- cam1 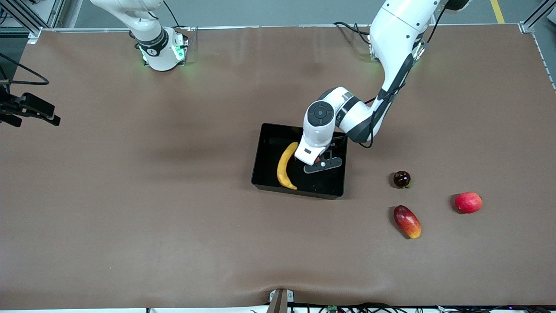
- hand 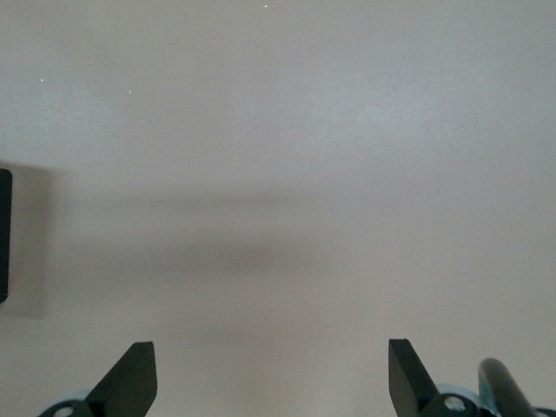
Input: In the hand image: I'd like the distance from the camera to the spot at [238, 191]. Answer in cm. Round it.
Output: 63 centimetres
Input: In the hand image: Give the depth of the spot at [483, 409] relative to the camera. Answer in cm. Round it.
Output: 14 centimetres
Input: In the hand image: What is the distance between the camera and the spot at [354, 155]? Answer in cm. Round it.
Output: 60 centimetres
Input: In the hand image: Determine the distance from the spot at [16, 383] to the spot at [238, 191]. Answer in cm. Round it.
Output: 52 centimetres
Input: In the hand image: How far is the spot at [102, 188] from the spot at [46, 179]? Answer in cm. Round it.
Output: 9 centimetres
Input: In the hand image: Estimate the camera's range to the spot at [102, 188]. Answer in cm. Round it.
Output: 65 centimetres
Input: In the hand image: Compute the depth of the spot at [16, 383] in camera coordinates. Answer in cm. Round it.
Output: 72 centimetres
